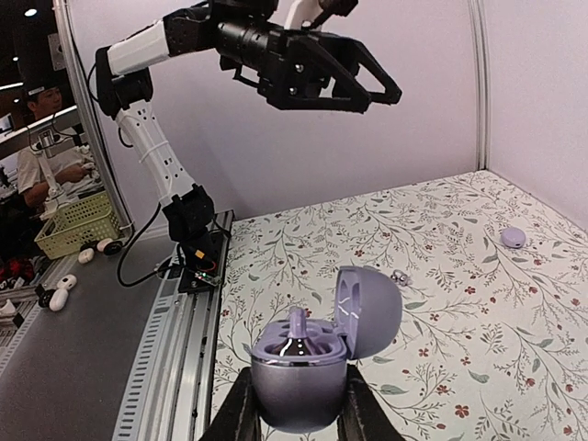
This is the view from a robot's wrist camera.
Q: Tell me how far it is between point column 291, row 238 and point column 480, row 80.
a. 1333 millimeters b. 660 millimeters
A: b
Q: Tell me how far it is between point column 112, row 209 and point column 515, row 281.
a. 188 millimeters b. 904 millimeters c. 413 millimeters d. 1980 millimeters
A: b
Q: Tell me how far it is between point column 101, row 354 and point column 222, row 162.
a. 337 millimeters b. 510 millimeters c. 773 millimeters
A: b
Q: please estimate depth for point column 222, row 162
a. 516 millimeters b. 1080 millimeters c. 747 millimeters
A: c
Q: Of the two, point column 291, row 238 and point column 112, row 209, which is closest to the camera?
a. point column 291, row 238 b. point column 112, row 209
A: a
